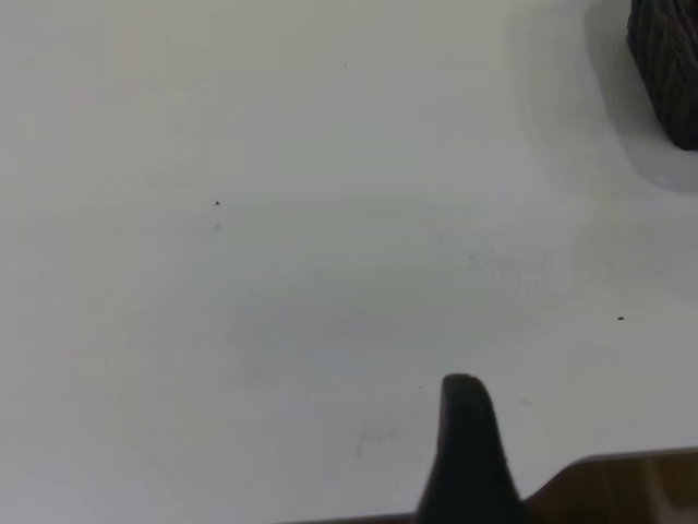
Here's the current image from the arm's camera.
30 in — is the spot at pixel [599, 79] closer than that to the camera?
Yep.
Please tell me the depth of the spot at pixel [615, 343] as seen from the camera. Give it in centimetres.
About 44.4 cm.
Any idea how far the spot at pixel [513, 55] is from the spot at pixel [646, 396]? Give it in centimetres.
About 29.8 cm.
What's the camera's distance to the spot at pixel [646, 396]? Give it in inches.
About 16.8 in.
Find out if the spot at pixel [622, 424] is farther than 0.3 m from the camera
Yep.
